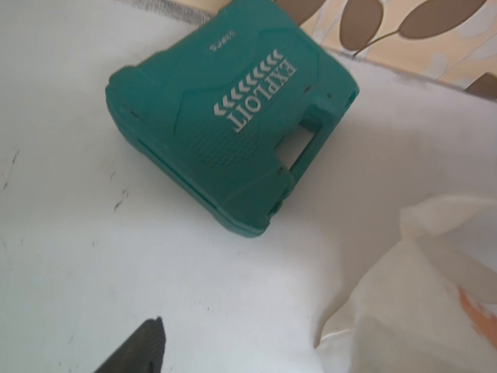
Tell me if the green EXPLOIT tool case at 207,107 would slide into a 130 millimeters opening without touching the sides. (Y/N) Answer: N
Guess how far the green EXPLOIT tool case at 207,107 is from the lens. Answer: Around 24.7 centimeters.
